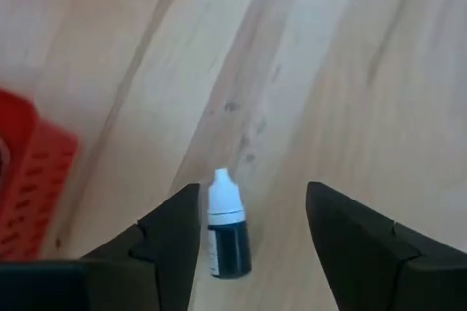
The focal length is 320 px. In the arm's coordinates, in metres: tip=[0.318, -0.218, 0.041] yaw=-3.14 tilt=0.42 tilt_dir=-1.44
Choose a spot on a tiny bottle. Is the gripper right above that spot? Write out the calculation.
Tiny bottle: at (227, 233)
Spot straight below the gripper: (249, 183)
Error right in the picture ≈ -0.010 m
Error up in the picture ≈ -0.020 m
Picture right, in the arm's axes = (cos(yaw), sin(yaw)) = (cos(-3.14), sin(-3.14)) = (-1.000, -0.002)
Picture up, in the arm's axes = (-sin(yaw), cos(yaw)) = (0.002, -1.000)
Move = error right · picture right + error up · picture up = -0.010 · (-1.000, -0.002) + (-0.020) · (0.002, -1.000) = (0.010, 0.020) m
Goal = tip + move = (0.318, -0.218) + (0.010, 0.020) = (0.328, -0.198) m
Length of the move = √(0.010² + 0.020²) = 0.022 m
Lined up (within 0.02 m)? 0.022 ≥ 0.02, so no
